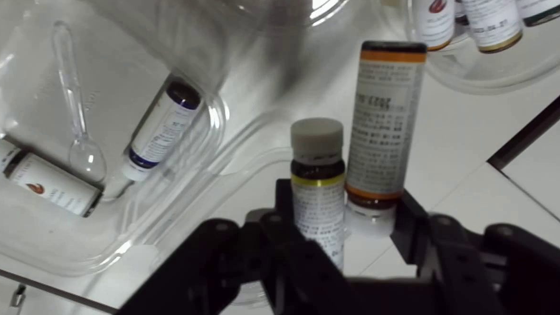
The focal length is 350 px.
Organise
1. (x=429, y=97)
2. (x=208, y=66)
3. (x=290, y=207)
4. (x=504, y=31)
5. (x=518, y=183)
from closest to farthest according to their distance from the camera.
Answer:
(x=290, y=207) → (x=504, y=31) → (x=208, y=66) → (x=429, y=97) → (x=518, y=183)

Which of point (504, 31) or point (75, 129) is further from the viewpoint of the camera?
point (75, 129)

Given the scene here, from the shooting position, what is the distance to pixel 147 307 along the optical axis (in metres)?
0.08

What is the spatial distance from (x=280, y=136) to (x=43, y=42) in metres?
0.17

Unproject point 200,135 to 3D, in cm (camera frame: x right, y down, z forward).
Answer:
(-6.1, -1.7, 26.8)

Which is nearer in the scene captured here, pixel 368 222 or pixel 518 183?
pixel 368 222

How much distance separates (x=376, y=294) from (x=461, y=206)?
281 millimetres

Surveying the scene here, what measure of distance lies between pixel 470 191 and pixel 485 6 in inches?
7.17

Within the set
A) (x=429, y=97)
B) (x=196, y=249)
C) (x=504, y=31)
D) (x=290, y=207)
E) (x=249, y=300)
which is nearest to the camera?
(x=196, y=249)

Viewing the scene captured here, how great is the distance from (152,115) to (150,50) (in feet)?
0.14

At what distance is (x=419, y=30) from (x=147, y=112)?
19.1 centimetres

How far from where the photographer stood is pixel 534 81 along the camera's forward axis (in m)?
0.27

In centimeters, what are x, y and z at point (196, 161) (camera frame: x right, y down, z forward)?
(-6.7, 0.3, 27.8)

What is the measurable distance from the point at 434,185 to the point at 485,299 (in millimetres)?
252

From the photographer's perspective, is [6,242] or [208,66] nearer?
[208,66]

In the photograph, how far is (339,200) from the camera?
15.5 centimetres

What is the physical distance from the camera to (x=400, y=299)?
0.09 meters

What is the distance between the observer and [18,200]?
281 millimetres

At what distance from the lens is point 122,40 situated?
231 mm

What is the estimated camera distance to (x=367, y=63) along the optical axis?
133 mm

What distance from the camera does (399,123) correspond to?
0.14 meters

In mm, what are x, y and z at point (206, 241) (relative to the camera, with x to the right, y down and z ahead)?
(-23, 26, 109)

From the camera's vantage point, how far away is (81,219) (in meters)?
0.30
